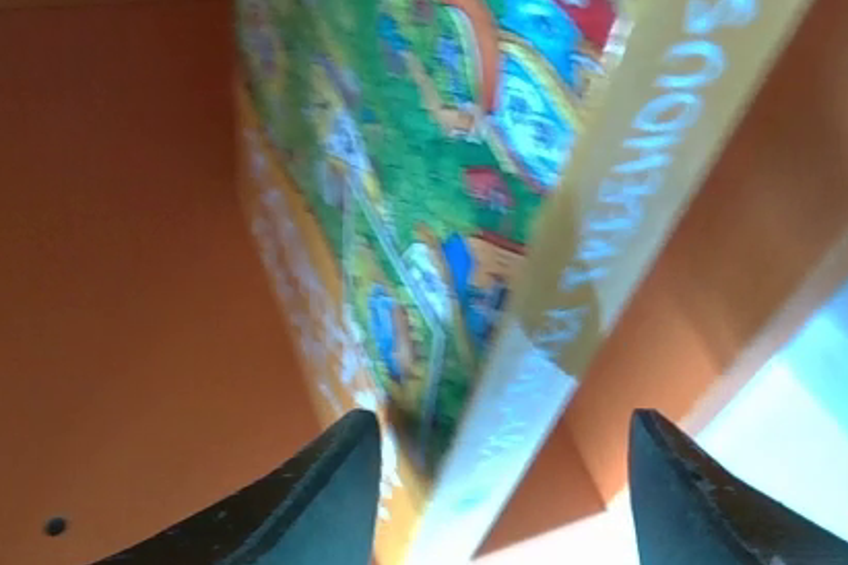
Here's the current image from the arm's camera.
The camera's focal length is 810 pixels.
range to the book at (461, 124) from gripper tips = 6.1 cm
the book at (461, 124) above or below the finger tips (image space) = above
